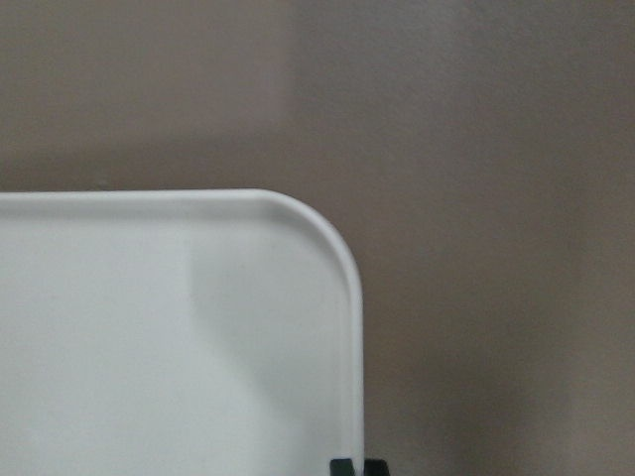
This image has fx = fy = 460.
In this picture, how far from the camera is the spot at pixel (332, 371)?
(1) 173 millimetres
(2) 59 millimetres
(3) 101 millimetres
(1) 173 millimetres
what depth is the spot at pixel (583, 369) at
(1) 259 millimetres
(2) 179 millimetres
(2) 179 millimetres
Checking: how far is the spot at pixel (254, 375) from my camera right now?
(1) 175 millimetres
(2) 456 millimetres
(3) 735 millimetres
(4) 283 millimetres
(1) 175 millimetres
